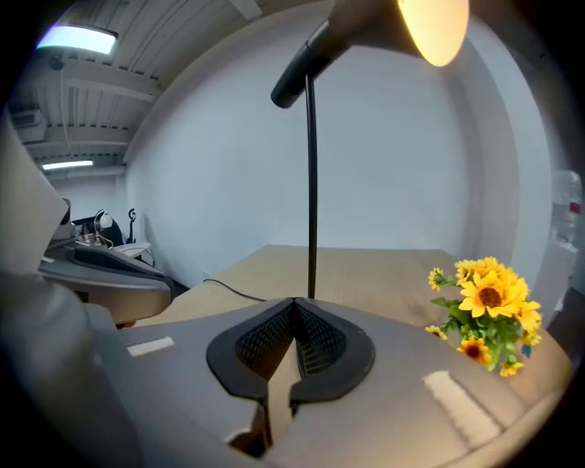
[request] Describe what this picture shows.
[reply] A robot gripper with black fingers faces a wooden table holding a lit desk lamp and a bunch of yellow flowers, with a plain pale wall behind.
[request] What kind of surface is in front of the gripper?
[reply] It is a light wood-coloured tabletop.
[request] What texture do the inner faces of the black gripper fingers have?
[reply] A bumpy, grid-like texture
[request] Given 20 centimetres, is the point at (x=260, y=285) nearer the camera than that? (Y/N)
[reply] N
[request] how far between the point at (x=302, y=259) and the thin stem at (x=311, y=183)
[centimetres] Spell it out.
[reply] forty-seven centimetres
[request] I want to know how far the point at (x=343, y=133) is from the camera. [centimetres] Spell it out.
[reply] fifty-six centimetres
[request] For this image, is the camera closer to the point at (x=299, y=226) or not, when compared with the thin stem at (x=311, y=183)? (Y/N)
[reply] N
